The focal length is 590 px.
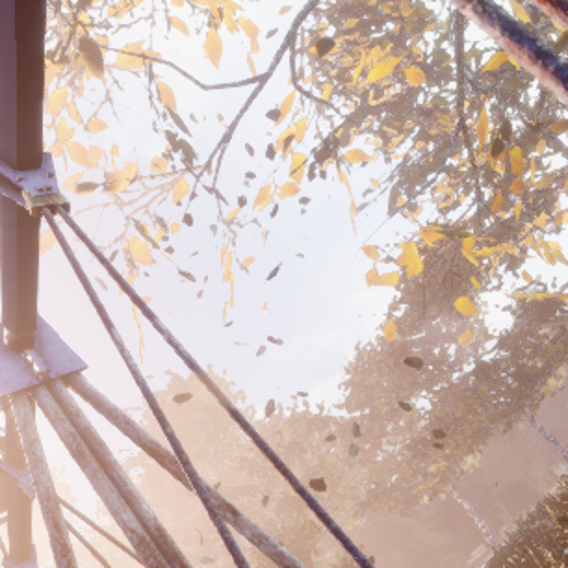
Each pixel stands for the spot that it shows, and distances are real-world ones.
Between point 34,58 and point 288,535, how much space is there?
33.0 metres

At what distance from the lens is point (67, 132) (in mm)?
18850

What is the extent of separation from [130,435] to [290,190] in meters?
16.6

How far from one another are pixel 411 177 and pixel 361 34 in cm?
1258

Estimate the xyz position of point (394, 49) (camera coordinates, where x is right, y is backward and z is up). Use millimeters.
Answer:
(6878, -38345, 13947)

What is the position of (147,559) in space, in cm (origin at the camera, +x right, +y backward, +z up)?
(-57, -240, -117)

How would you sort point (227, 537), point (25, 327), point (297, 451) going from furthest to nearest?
point (297, 451) → point (25, 327) → point (227, 537)

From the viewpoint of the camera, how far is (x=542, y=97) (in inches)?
676

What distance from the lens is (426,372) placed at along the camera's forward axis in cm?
4348

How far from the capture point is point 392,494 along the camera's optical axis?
4914 centimetres

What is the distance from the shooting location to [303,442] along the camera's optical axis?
47110 mm

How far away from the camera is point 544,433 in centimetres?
3973

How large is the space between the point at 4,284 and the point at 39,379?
0.49 m

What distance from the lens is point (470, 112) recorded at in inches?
1752

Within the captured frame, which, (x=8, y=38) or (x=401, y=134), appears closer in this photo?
(x=8, y=38)

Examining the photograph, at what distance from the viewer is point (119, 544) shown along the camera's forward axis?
11.4ft

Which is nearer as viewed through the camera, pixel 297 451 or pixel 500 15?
pixel 500 15

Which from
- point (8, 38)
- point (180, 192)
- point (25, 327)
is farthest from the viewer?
point (180, 192)

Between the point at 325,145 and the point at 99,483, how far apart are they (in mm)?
16170

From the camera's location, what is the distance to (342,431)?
51208 millimetres

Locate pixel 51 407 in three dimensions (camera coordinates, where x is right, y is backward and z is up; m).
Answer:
(-1.09, -2.82, -0.60)

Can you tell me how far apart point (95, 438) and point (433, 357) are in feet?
134

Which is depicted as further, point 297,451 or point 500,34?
point 297,451
